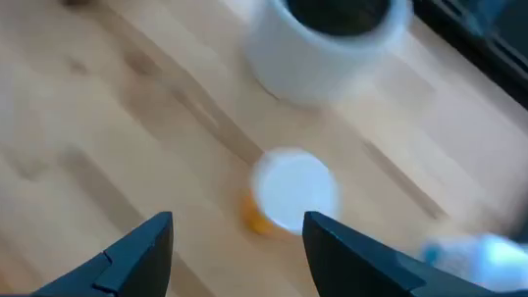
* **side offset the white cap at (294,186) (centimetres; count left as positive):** -3
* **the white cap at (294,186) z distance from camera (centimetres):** 16
